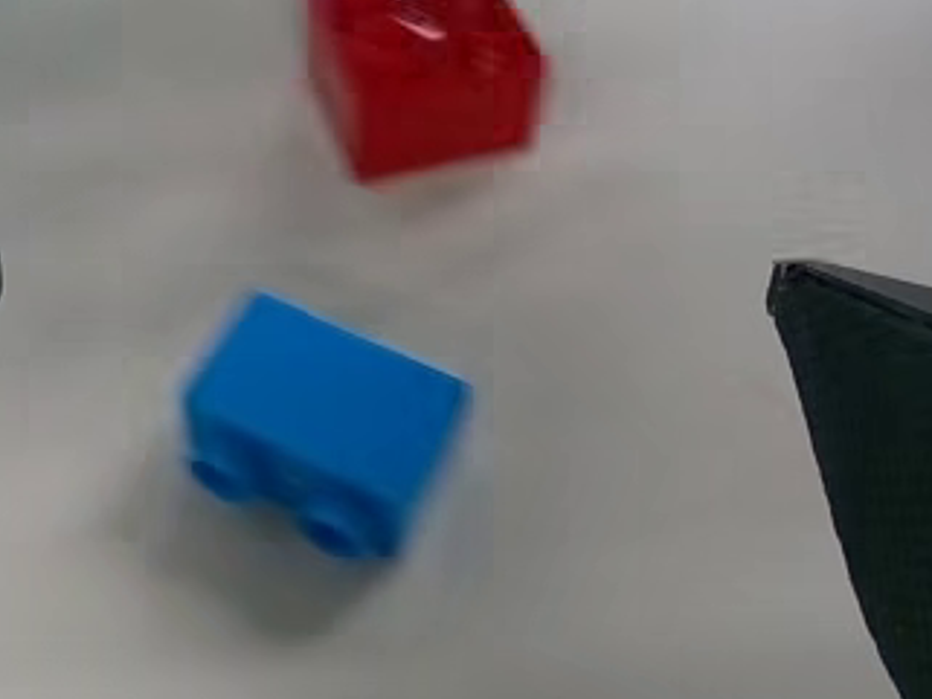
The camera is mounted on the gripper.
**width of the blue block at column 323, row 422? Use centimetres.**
3.2 centimetres.

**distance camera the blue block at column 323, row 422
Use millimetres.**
140 millimetres.

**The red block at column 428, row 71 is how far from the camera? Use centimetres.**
17.9 centimetres.

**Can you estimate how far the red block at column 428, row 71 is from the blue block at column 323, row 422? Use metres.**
0.064 metres.

